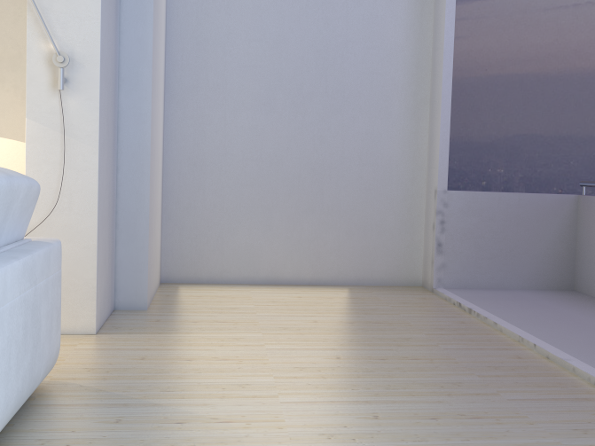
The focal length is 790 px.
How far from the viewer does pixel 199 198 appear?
19.7 feet

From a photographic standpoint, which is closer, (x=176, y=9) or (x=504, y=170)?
(x=176, y=9)

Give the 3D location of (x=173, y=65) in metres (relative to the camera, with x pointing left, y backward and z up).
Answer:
(0.92, -5.91, 1.17)

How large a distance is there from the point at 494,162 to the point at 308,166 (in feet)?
13.0

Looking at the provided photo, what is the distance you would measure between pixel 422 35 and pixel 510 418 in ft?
12.9

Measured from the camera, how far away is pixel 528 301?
533 centimetres

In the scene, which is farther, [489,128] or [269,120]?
[489,128]

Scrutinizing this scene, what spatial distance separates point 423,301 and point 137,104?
233cm

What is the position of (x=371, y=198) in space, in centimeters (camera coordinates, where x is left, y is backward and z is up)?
(-58, -613, 19)

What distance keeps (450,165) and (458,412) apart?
7.10 meters

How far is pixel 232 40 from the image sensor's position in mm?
5939

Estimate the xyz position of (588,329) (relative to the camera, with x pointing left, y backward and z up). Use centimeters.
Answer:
(-166, -439, -61)

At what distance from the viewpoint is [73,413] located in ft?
9.18

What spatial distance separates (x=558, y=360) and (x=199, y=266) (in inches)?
122

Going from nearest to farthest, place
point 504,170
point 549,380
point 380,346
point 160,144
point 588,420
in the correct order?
1. point 588,420
2. point 549,380
3. point 380,346
4. point 160,144
5. point 504,170

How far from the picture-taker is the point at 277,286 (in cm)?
596

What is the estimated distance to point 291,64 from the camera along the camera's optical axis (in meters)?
5.99

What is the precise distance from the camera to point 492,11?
9258 mm

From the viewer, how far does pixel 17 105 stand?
15.3 ft

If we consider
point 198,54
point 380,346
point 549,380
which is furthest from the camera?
point 198,54

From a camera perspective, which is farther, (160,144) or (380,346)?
(160,144)

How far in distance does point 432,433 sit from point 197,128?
3.80 meters

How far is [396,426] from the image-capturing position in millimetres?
2718
